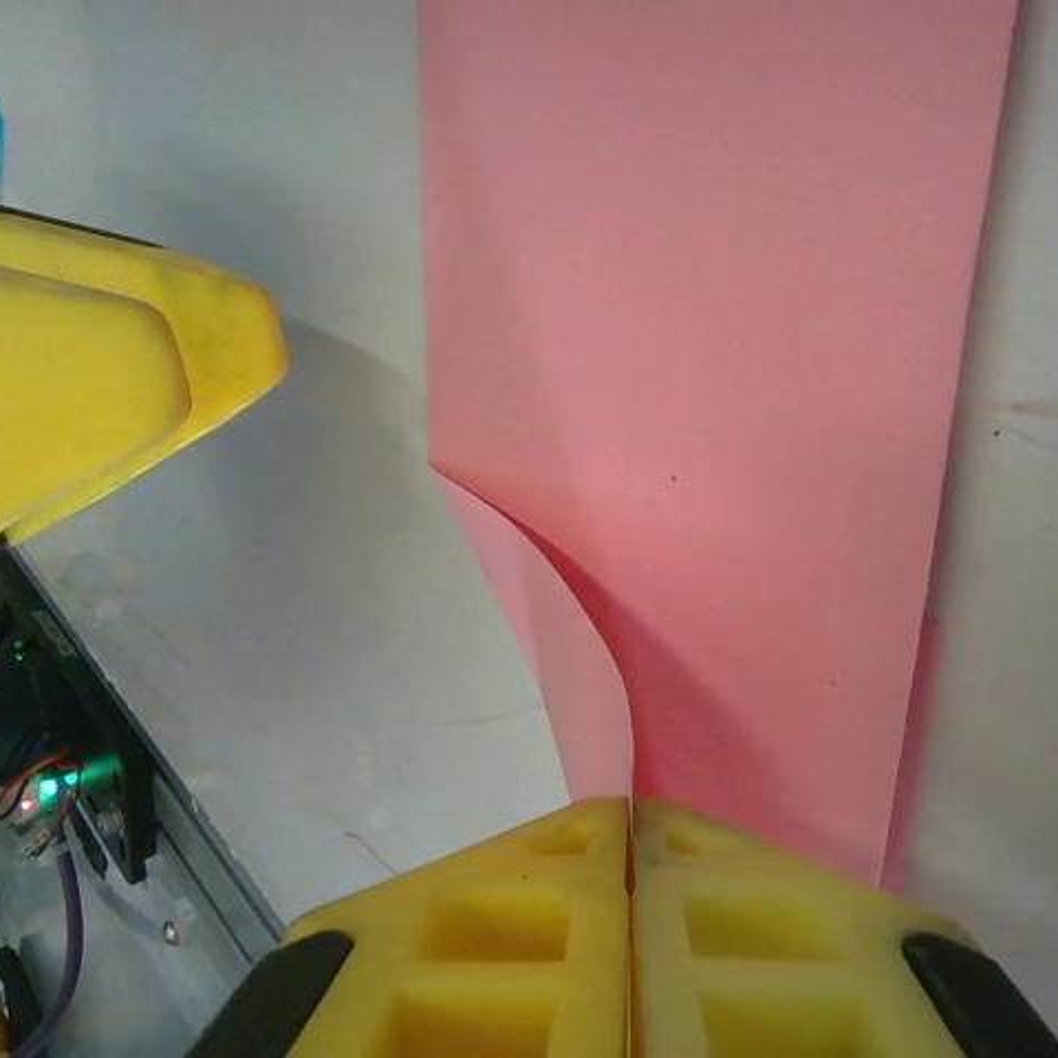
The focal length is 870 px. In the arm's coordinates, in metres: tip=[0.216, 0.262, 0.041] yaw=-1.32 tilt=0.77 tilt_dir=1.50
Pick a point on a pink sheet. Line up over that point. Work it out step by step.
Pink sheet: at (706, 208)
Where the gripper would land: (784, 742)
Offset right in the picture ≈ -0.014 m
Offset up in the picture ≈ 0.069 m
Picture right, in the arm's axes = (cos(yaw), sin(yaw)) = (cos(-1.32), sin(-1.32)) = (0.248, -0.969)
Picture up, in the arm's axes = (-sin(yaw), cos(yaw)) = (0.969, 0.248)
Move = offset right * picture right + offset up * picture up = -0.014 * (0.248, -0.969) + 0.069 * (0.969, 0.248) = (0.063, 0.031) m
Goal = tip + move = (0.216, 0.262) + (0.063, 0.031) = (0.279, 0.293) m
Length of the move = sqrt(0.063^2 + 0.031^2) = 0.070 m
Lined up before moving (within 0.02 m)? 0.070 >= 0.02, so no
